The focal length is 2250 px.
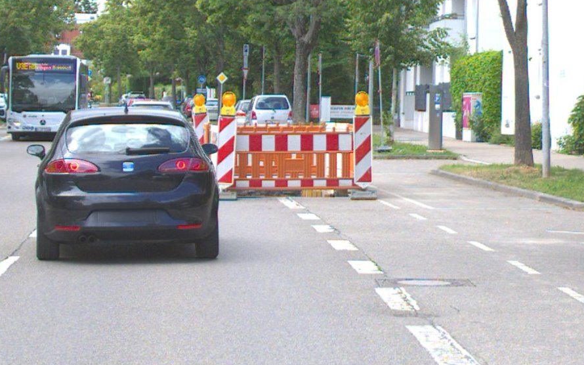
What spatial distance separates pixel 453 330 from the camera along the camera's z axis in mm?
15220

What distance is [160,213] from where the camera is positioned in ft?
66.3

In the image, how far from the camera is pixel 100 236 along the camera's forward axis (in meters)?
20.0

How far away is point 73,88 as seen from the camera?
79.8m

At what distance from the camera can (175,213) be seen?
20.2 meters

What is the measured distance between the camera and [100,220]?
20.2 metres

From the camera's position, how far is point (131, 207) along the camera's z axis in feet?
66.4

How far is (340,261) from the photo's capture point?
2152cm

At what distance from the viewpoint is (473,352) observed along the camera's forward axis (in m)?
13.9
